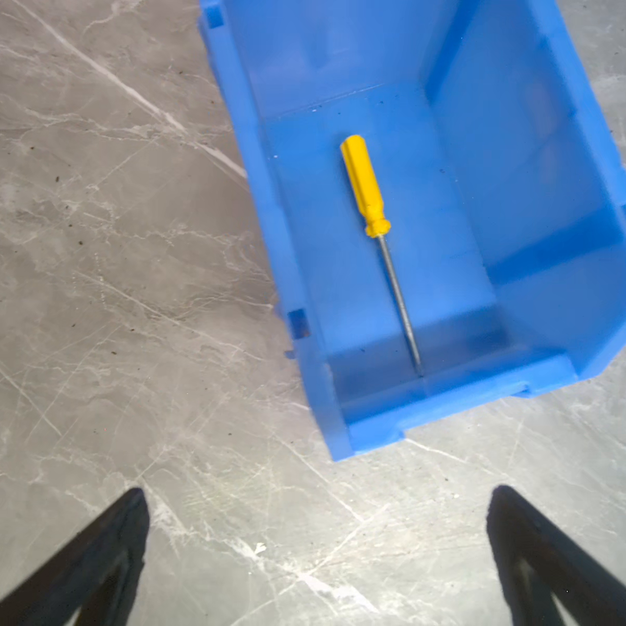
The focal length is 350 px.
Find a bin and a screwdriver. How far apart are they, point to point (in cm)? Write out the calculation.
Bin: pixel (537, 162), depth ~ 18.4 cm
Screwdriver: pixel (368, 193), depth ~ 24.9 cm
Offset across the image ~ 8.1 cm
Depth offset = 24.9 - 18.4 = 6.5 cm
Distance = sqrt(offset across the image**2 + depth offset**2) = sqrt(8.1**2 + 6.5**2) = 10.4 cm
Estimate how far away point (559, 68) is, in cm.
15.8
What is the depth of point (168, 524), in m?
0.239
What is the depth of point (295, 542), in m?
0.236
